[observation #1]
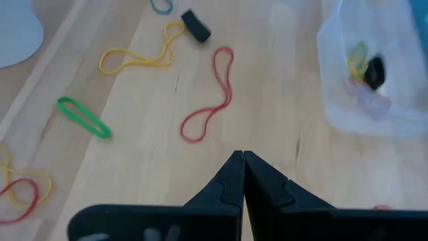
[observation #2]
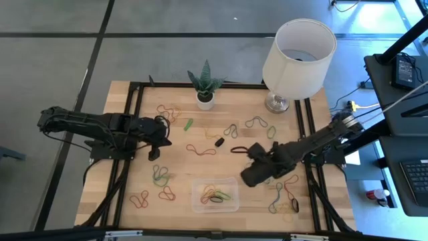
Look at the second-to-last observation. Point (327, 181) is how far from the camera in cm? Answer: 25.7 cm
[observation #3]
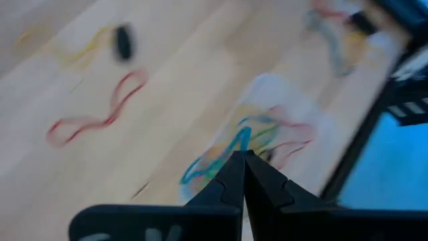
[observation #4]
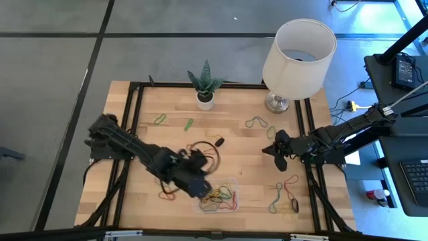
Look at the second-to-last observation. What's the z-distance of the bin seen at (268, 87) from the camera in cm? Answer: 36.7 cm
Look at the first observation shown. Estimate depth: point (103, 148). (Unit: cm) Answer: 23.3 cm
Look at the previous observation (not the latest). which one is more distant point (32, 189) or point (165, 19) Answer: point (165, 19)
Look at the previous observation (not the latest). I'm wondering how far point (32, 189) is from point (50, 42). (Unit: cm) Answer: 20.3 cm
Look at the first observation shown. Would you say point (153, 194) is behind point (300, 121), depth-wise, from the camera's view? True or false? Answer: false
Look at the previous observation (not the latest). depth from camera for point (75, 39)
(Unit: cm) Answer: 31.4 cm
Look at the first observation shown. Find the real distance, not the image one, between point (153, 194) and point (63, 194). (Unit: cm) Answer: 8.6 cm
